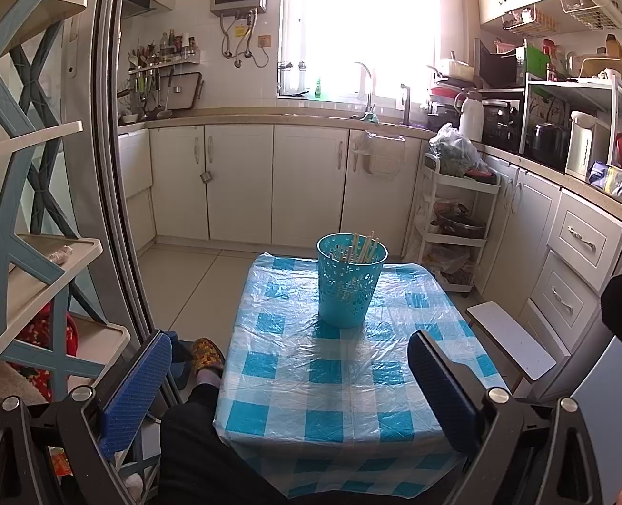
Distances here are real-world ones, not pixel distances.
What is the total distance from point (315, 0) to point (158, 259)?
6.863 feet

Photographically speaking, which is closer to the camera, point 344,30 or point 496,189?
point 496,189

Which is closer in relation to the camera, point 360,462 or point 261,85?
point 360,462

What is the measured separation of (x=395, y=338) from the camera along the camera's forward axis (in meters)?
0.590

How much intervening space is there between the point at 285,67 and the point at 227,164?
903 mm

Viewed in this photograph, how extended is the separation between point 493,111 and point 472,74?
26.8 cm

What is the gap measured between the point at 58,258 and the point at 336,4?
2239 mm

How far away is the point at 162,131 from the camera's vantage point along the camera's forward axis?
4.634ft

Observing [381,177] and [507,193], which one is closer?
[507,193]

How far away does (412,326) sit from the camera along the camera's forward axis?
62.4 cm

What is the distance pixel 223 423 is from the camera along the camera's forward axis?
0.371 metres

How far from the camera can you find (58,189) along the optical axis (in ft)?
1.240

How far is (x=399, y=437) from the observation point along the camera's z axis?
1.208 feet

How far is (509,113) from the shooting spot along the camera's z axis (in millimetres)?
1258

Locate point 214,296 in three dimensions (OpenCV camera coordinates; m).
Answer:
(-0.470, 0.220, 1.380)

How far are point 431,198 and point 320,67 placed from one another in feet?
4.037

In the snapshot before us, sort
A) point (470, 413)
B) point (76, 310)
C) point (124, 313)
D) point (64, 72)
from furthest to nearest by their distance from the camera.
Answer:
point (124, 313), point (76, 310), point (64, 72), point (470, 413)

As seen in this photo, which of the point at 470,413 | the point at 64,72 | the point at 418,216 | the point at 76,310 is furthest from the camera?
the point at 418,216

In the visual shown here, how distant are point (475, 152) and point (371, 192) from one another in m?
0.597

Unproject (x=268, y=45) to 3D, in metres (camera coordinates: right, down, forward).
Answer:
(-0.261, -1.421, 1.642)

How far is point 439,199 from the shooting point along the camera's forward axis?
1.410m

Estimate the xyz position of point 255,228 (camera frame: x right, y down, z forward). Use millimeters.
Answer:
(-320, -139, 1674)

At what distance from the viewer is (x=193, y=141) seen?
56.76 inches
